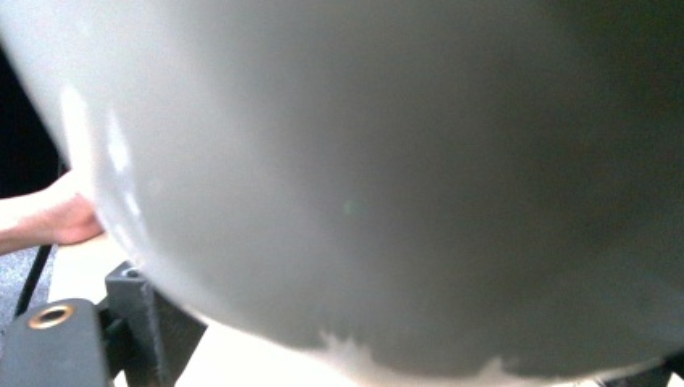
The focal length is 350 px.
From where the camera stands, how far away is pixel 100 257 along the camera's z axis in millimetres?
338

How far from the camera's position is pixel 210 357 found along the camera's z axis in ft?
0.851

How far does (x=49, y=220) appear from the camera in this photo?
12.91 inches

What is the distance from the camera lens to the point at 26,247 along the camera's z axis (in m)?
0.332

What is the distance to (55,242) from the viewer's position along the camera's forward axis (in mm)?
341
